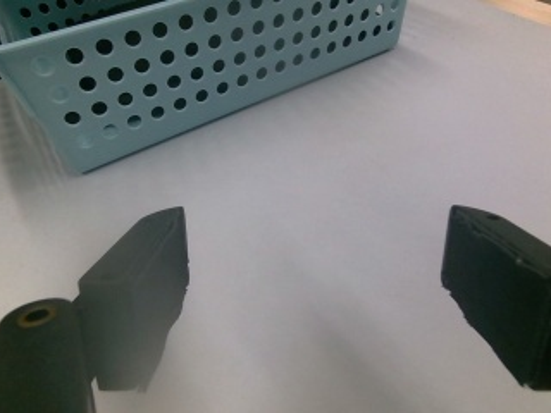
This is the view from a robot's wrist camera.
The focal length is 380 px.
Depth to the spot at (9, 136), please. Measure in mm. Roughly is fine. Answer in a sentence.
I'd estimate 270 millimeters.
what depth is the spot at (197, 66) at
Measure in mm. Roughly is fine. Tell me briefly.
About 222 millimeters.
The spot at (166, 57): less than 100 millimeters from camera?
No
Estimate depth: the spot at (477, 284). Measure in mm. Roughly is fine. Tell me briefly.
Roughly 85 millimeters.
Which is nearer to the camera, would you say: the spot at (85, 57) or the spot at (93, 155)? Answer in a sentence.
The closer one is the spot at (85, 57).
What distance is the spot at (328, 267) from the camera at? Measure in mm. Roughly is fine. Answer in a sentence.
That's 179 millimeters.
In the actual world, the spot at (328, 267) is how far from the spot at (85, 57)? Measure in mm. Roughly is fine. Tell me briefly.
Estimated: 160 millimeters.
